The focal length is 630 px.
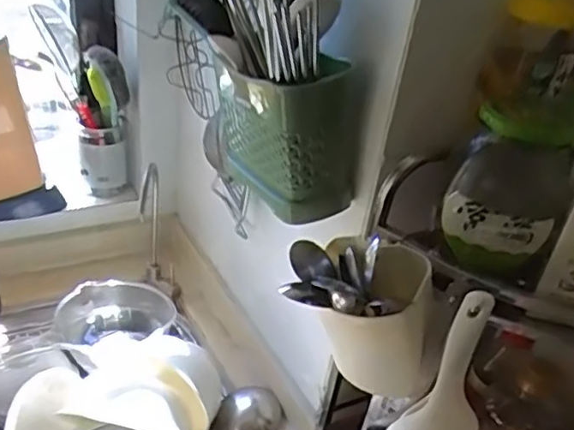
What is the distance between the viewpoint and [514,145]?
0.502m

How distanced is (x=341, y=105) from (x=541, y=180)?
17.2cm

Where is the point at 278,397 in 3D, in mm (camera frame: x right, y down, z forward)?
(-12, 238, 798)

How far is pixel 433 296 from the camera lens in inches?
20.27

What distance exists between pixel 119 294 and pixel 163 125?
0.275m

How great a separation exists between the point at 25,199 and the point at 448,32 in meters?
0.658

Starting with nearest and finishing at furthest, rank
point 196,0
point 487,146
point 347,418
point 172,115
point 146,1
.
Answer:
point 487,146, point 196,0, point 347,418, point 146,1, point 172,115

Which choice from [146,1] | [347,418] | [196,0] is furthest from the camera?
[146,1]

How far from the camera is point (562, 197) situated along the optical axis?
509mm

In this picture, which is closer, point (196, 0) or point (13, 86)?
point (196, 0)

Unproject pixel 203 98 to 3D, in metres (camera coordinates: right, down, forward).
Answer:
(-0.116, -0.155, 0.887)

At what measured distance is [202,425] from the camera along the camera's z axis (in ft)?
2.471

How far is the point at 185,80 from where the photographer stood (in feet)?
2.889

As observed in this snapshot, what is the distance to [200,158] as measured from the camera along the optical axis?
1.039 meters

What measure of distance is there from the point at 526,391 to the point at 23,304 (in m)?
0.714

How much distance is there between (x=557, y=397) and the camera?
2.002 feet

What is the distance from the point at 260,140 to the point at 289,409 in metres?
0.373

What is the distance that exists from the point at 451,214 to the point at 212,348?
51.3 cm

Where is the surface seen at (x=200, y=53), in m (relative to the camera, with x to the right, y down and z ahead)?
(-0.116, -0.206, 0.853)

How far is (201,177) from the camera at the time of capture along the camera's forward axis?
105.0cm

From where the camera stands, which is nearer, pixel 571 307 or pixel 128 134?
pixel 571 307

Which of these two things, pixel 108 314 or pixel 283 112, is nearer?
pixel 283 112

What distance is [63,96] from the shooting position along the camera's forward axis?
104.6 cm
